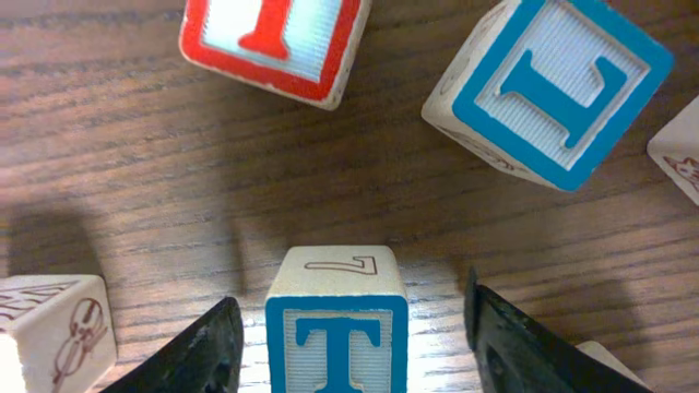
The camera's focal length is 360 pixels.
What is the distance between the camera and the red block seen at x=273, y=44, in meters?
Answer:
0.063
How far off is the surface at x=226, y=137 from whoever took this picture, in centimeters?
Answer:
9.7
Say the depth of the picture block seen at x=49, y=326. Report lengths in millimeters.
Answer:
86
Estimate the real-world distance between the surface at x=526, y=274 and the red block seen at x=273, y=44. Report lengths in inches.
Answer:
3.6
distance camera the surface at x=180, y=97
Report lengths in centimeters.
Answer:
9.5
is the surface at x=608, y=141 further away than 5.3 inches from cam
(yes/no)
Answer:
No
